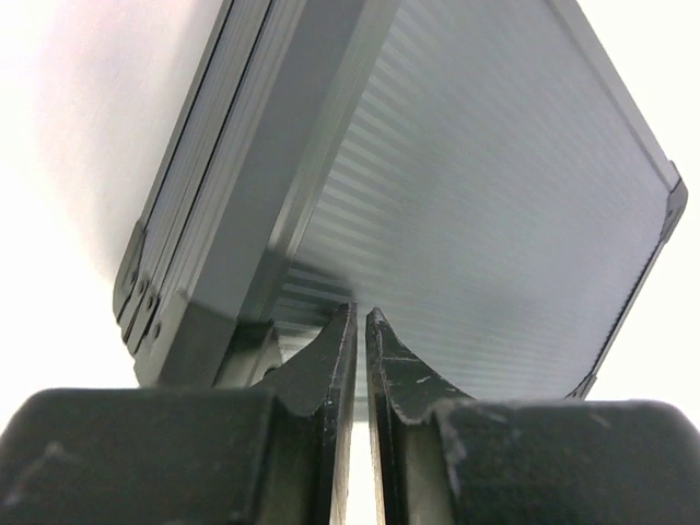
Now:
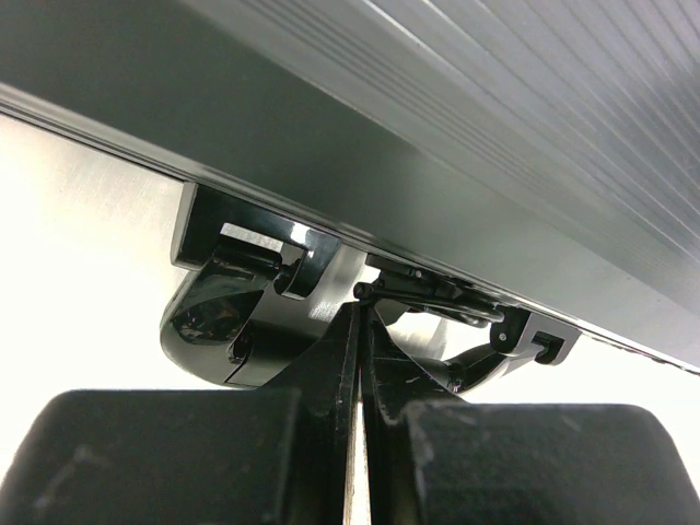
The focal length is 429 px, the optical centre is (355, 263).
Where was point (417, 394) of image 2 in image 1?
on the gripper
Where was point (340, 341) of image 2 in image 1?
on the gripper
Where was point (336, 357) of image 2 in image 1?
on the gripper
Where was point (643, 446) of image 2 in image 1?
on the gripper
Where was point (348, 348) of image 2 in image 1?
on the gripper
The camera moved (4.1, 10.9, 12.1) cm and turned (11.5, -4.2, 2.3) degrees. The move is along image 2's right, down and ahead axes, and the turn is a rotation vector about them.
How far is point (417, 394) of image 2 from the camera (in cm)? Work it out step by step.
Same point in image 1: it moves with the camera, so can't triangulate
Estimated depth ≈ 7.6 cm
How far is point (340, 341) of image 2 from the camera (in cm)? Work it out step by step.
Same point in image 1: it moves with the camera, so can't triangulate
Estimated depth ≈ 10.6 cm
